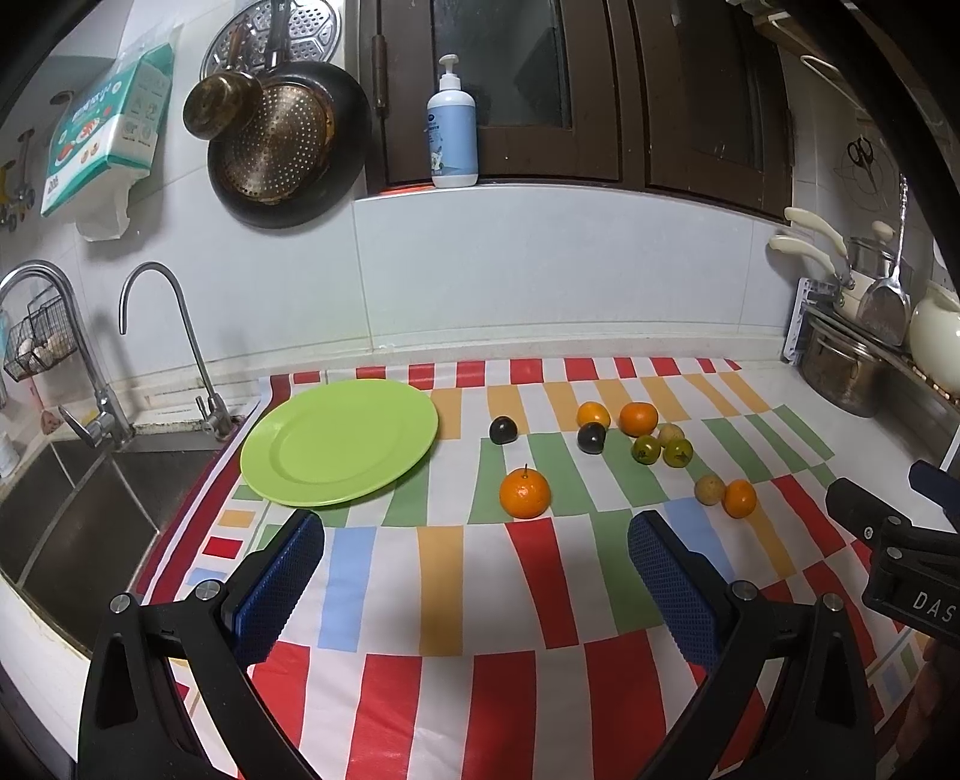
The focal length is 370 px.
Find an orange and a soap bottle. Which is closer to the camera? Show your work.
Orange: pixel (525, 491), depth ≈ 27.3 cm
Soap bottle: pixel (451, 109), depth ≈ 33.0 cm
Comparison: 27.3 < 33.0
Closer: orange
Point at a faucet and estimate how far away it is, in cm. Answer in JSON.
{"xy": [218, 420], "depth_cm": 40.2}
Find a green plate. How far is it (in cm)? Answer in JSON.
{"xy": [338, 443], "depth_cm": 37.4}
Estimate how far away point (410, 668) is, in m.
0.180
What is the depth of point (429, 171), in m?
0.423
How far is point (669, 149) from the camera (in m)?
0.402
